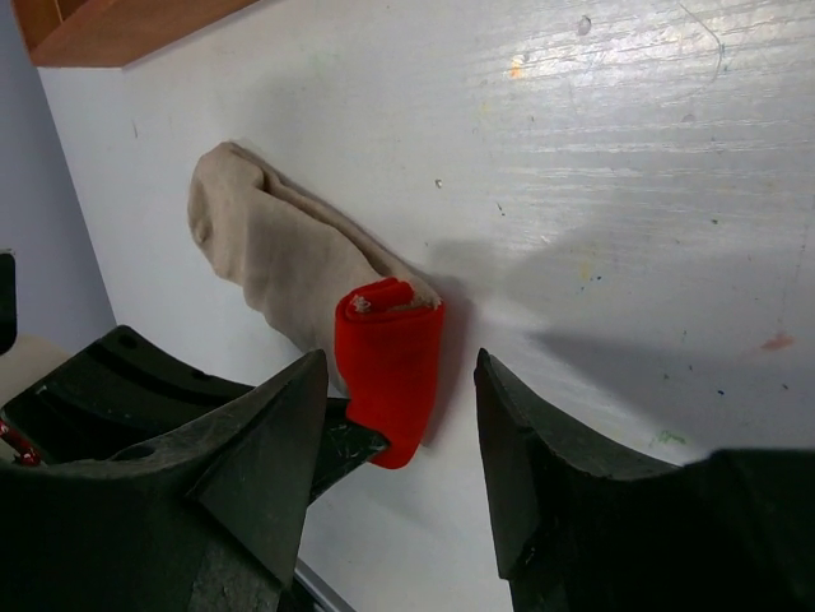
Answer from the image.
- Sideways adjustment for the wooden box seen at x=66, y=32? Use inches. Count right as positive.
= -6.4
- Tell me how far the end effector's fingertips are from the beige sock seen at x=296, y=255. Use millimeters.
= 87
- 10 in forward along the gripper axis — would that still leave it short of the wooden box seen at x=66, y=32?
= no
